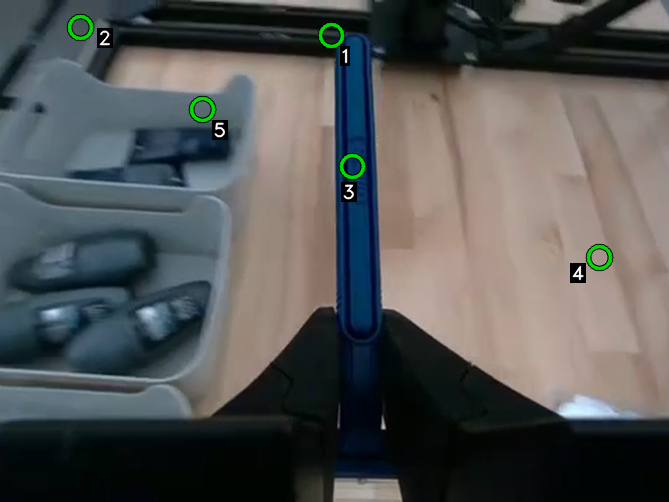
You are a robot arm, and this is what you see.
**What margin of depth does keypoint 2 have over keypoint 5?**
Approximately 148.2 centimetres.

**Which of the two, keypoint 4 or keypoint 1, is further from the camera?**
Keypoint 1 sits farther back.

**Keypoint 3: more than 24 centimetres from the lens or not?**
No.

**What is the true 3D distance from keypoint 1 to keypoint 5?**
Just about 21.5 centimetres.

